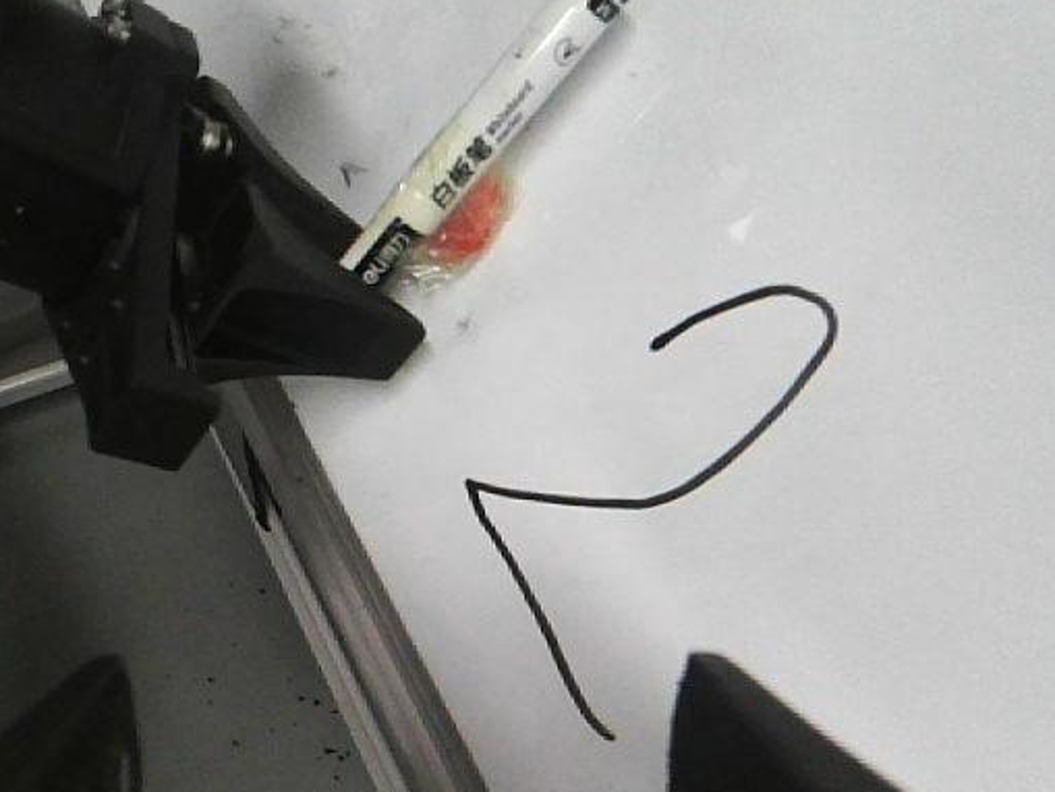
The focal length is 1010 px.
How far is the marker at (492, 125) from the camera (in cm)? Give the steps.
Actual size ≈ 1.4 cm
Endpoints: (467, 104), (511, 142)
Size in pixels = √((511 − 467)² + (142 − 104)²) = 58 px
Distance = focal length × actual size / size in pixels = 1010 × 1.4 / 58 = 24.4 cm
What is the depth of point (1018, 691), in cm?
19.8
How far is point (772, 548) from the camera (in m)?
0.228
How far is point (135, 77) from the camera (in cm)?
21.4
